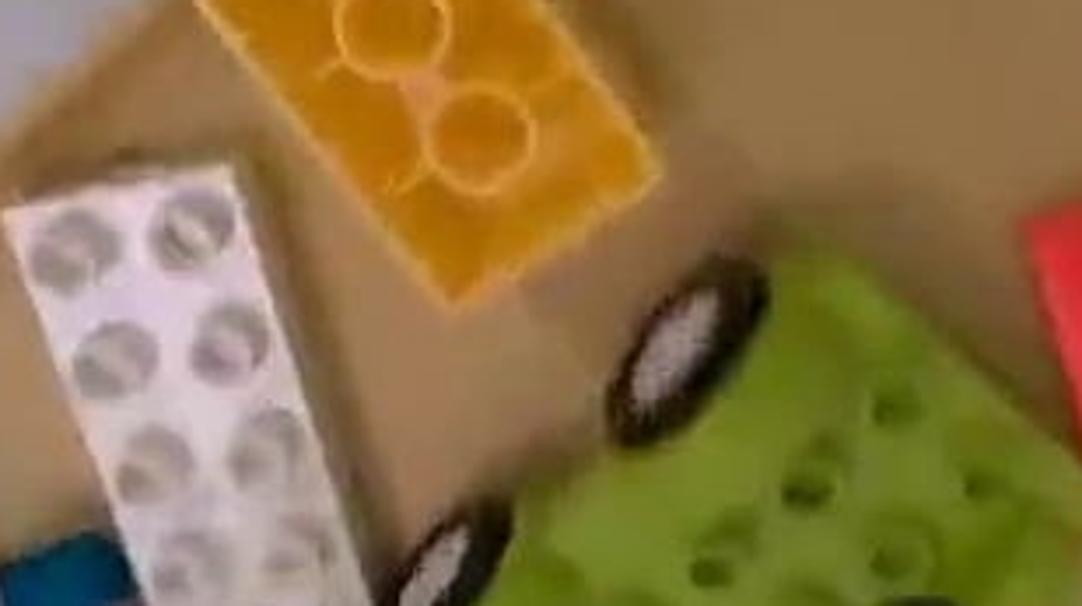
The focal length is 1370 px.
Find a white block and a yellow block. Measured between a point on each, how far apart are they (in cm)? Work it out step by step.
White block: at (194, 425), depth ≈ 19.1 cm
Yellow block: at (432, 71), depth ≈ 16.1 cm
Offset across the image ≈ 6.0 cm
Depth offset = 19.1 − 16.1 = 3.0 cm
Straight-line distance = √(offset across the image² + depth offset²) = √(6.0² + 3.0²) = 6.7 cm
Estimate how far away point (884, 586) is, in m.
0.182
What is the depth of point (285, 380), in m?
0.190
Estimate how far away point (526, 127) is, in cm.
16.4
